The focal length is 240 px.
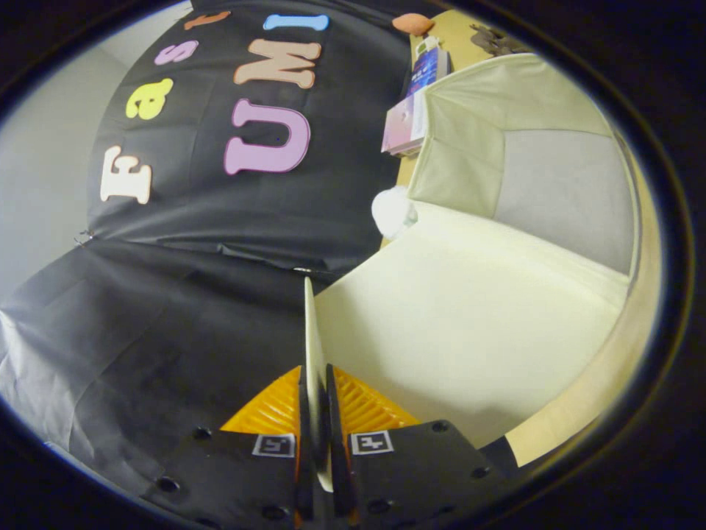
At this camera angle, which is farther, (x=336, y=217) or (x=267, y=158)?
(x=336, y=217)

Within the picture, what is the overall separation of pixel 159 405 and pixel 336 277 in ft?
2.460

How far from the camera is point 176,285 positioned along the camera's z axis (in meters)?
0.552

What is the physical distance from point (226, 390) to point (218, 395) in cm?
2.2

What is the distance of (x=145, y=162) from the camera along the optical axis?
563 mm

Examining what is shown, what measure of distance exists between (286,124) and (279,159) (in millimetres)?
154

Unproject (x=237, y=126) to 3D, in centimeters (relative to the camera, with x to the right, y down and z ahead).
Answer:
(-37.0, -55.4, 62.7)

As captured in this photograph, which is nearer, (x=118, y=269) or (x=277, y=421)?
(x=277, y=421)

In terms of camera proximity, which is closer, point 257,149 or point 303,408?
point 303,408

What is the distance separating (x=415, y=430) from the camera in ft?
0.208

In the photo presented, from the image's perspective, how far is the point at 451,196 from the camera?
0.309 metres

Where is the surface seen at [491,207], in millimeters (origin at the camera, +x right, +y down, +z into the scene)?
(225, -106, 330)

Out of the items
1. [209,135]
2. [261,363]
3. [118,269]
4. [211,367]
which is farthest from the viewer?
[209,135]

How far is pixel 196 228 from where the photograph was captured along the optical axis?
0.739m

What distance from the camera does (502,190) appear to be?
0.312 metres

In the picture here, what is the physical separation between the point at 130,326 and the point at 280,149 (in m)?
0.765

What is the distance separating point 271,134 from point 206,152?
0.238 meters

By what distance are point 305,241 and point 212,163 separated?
0.479 metres

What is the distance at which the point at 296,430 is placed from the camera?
70 mm

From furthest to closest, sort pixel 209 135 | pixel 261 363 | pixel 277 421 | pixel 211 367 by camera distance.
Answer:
pixel 209 135 → pixel 261 363 → pixel 211 367 → pixel 277 421

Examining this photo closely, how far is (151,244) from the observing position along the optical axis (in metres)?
0.693

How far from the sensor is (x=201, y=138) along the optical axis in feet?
1.979

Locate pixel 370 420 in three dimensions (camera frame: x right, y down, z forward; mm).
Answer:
(10, 73, 80)
